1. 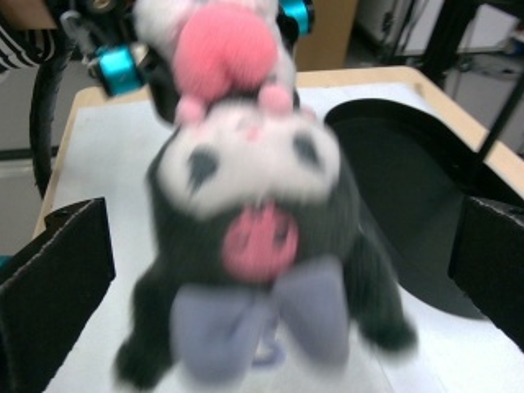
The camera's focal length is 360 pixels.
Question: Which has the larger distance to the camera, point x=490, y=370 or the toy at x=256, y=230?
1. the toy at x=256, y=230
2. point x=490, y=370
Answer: 2

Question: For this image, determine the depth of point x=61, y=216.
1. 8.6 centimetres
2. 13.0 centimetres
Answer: 1

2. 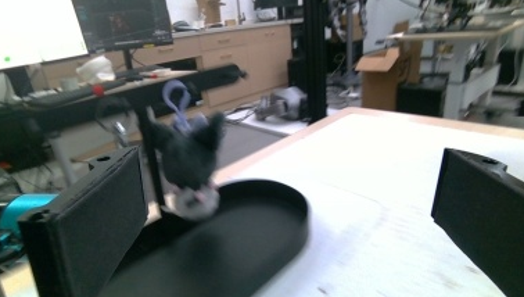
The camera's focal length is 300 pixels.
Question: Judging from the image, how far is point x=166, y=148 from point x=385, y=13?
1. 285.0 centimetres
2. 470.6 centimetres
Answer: 2

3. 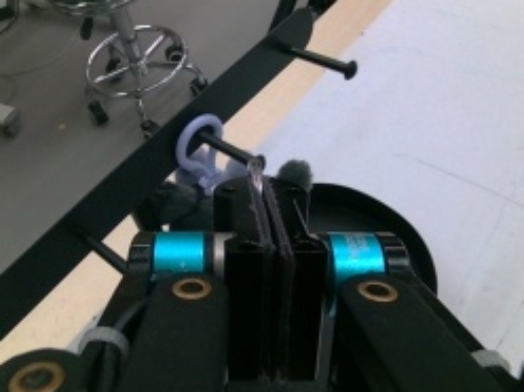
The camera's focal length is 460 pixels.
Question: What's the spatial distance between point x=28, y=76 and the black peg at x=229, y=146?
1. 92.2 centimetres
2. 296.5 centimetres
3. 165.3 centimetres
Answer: 3

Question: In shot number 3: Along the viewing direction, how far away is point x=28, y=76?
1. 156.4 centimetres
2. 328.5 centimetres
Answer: 1

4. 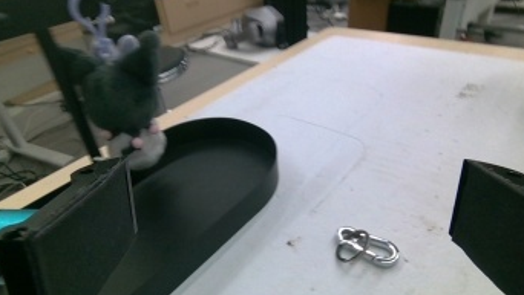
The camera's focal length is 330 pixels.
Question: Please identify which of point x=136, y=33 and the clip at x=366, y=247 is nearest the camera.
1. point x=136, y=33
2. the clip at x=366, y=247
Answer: 2

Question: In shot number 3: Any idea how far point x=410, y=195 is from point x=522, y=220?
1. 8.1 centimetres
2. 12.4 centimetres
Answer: 1

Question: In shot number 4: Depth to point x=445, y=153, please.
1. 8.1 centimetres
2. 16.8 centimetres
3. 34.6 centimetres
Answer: 3

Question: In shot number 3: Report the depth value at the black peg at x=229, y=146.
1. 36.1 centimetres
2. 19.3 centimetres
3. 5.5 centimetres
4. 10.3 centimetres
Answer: 2

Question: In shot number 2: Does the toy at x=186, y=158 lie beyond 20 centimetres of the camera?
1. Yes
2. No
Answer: 1

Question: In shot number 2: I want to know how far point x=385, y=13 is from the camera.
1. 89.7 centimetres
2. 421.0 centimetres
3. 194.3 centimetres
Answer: 2

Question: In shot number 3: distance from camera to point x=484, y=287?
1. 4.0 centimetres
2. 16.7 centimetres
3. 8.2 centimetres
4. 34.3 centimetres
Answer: 4

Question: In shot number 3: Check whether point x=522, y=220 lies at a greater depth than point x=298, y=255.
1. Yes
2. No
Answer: 1

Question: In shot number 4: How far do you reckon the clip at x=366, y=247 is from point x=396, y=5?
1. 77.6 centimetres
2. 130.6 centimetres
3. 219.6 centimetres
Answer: 3

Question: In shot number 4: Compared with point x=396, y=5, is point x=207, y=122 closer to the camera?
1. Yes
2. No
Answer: 1

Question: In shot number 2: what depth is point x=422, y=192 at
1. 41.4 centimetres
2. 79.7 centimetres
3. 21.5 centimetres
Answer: 1

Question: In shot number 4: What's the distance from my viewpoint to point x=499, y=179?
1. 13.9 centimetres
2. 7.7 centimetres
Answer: 2

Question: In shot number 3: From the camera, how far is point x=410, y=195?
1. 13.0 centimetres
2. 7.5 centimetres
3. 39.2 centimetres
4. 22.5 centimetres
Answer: 3

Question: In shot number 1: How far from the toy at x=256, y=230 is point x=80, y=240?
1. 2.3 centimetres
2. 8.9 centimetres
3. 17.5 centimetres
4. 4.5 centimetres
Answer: 4

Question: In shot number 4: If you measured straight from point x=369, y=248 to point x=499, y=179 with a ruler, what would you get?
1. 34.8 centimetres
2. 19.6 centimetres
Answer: 2

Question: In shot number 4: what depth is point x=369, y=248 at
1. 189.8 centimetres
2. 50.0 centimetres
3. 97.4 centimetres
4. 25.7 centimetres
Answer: 4

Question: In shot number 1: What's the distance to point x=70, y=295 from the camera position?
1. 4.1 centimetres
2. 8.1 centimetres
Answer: 2

